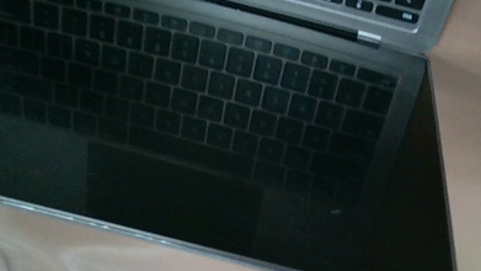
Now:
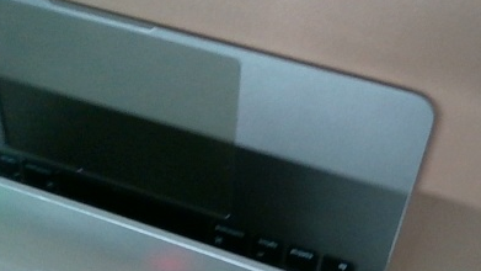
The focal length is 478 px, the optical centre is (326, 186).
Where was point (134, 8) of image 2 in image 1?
out of view
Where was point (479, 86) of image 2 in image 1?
out of view
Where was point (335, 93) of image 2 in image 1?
out of view
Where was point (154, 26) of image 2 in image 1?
out of view
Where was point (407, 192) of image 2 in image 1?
out of view
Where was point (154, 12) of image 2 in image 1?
out of view
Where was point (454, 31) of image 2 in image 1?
out of view
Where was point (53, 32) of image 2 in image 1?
out of view
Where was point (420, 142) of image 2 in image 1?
out of view
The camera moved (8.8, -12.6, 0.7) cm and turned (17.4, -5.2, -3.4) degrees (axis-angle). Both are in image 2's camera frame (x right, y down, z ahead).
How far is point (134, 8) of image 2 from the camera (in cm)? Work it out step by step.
Same point in image 1: out of view, so can't triangulate
Depth: about 20.9 cm
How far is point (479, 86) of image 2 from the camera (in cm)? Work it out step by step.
Same point in image 1: out of view, so can't triangulate
Depth: about 18.9 cm
